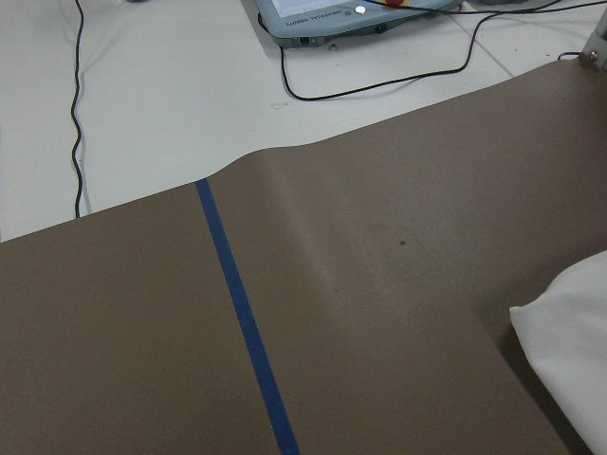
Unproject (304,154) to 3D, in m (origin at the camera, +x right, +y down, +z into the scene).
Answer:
(0.001, -0.062, 0.365)

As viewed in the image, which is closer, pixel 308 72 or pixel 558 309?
pixel 558 309

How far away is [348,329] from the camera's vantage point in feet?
0.92

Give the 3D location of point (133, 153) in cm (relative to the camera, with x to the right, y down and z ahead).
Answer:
(-20.2, -9.1, 52.3)

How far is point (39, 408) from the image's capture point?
0.27 metres

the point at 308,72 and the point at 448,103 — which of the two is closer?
the point at 448,103

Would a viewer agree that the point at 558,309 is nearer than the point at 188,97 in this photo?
Yes

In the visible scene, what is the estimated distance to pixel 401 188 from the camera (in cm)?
34.1

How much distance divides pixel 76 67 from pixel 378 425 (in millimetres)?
621

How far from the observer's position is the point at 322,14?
23.61 inches

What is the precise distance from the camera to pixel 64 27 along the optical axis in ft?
2.23

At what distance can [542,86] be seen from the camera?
0.39 m

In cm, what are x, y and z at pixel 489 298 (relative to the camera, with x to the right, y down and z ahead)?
(12.1, 4.4, 28.7)

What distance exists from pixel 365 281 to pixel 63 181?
0.39 m

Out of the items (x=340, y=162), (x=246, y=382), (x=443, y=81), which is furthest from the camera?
(x=443, y=81)

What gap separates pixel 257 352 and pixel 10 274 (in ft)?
0.63

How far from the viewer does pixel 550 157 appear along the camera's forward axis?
349 millimetres

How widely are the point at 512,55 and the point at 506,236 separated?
0.38m

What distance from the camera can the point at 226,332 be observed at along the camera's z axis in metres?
0.28

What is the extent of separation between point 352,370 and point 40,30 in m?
0.72

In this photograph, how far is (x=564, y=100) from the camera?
1.256 feet

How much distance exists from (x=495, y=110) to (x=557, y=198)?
0.324ft

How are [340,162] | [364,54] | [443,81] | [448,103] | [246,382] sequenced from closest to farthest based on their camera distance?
1. [246,382]
2. [340,162]
3. [448,103]
4. [443,81]
5. [364,54]
